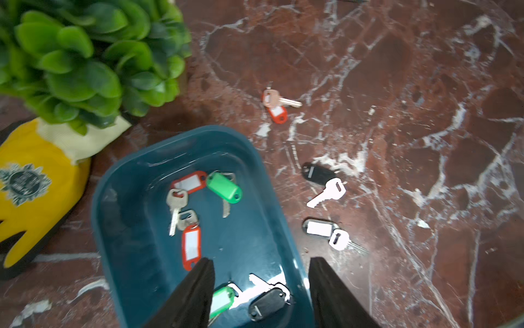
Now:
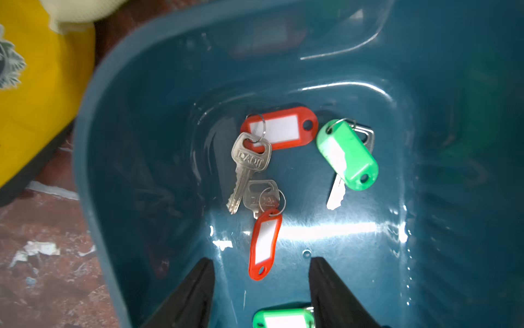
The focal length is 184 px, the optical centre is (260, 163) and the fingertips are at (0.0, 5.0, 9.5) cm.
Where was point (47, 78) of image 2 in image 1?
[64, 187]
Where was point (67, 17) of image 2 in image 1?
[79, 157]
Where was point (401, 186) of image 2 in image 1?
[255, 195]
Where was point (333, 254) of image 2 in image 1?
[234, 243]
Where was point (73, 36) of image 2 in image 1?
[81, 164]
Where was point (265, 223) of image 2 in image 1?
[189, 233]
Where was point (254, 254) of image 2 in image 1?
[185, 254]
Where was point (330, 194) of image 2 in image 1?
[222, 210]
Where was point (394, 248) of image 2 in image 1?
[264, 229]
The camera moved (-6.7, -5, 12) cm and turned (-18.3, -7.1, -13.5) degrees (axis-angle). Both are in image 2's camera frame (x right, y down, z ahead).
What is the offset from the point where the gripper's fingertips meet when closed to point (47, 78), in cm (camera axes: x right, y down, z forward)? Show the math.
Match in image 1: (64, 187)
Lens distortion: small
Without the rotation = (64, 187) rotated by (18.3, 7.1, 13.5) degrees = (106, 88)
Disparity in x = 106 - 47 = 59 px
Pixels from centre = 106 - 260 = -154 px
Depth = (focal length · move right - pixels from centre · move ahead) / disparity = (184 · (-6.7) - (-154) · 12) / 59 = (-1232.8 - (-1848)) / 59 = 615.2 / 59 = 10.4 cm
Right of the camera ≈ -12.2 cm
Down from the camera ≈ -4.5 cm
Offset = (right, down, depth) - fingertips = (-12.2, -4.5, 10.4) - (0.0, 5.0, 9.5) = (-12.2, -9.5, 0.9) cm
Would the fingertips close on that exact spot? no
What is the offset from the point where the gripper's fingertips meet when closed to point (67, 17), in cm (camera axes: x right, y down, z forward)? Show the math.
Match in image 1: (79, 157)
Lens distortion: small
Without the rotation = (79, 157) rotated by (18.3, 7.1, 13.5) degrees = (117, 59)
Disparity in x = 117 - 67 = 50 px
Pixels from centre = 117 - 260 = -143 px
Depth = (focal length · move right - pixels from centre · move ahead) / disparity = (184 · (-6.7) - (-143) · 12) / 50 = (-1232.8 - (-1716)) / 50 = 483.2 / 50 = 9.7 cm
Right of the camera ≈ -10.3 cm
Down from the camera ≈ -7.2 cm
Offset = (right, down, depth) - fingertips = (-10.3, -7.2, 9.7) - (0.0, 5.0, 9.5) = (-10.3, -12.2, 0.2) cm
Would the fingertips close on that exact spot? no
